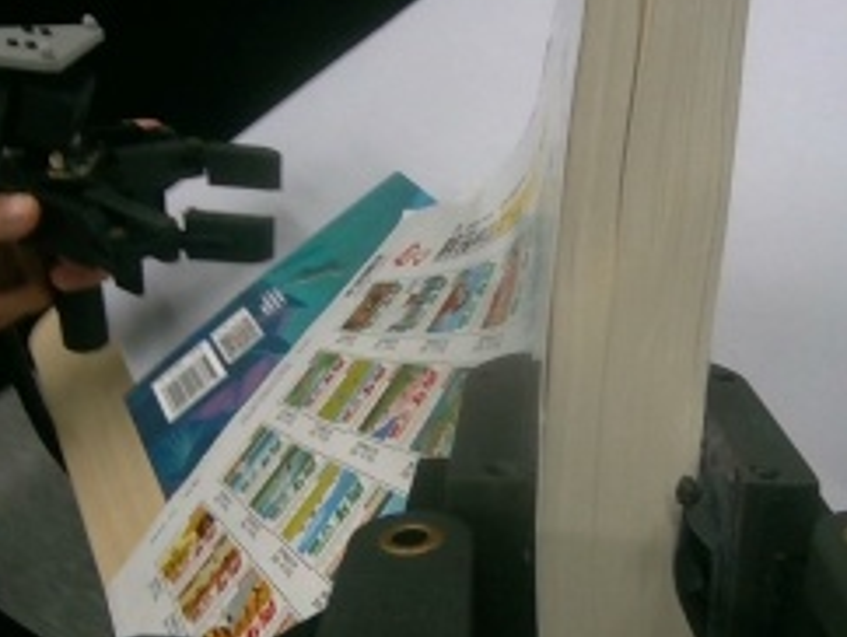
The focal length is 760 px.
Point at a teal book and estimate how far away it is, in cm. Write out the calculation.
Location: (187, 400)
Endpoints: (145, 448), (385, 179)
Span in the image = √((385 − 145)² + (448 − 179)²) = 361 px
True span ≈ 16.4 cm
Depth = focal length × true span / span in the image = 760 × 16.4 / 361 = 34.5 cm
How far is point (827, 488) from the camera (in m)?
0.257
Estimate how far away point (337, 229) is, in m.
0.361
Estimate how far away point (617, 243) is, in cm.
8.0
